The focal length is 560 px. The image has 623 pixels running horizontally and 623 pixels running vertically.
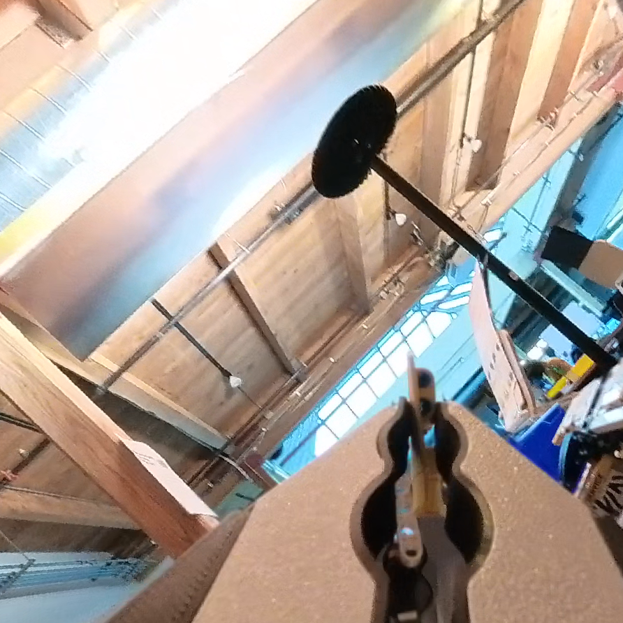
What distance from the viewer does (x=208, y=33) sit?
2.574 m

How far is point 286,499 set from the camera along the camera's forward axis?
0.095 metres

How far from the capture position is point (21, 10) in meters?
2.953

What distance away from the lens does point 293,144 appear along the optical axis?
304.3cm

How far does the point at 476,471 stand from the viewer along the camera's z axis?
0.096 m

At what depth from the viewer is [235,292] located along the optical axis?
5.318 meters

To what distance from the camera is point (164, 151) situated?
3.006m
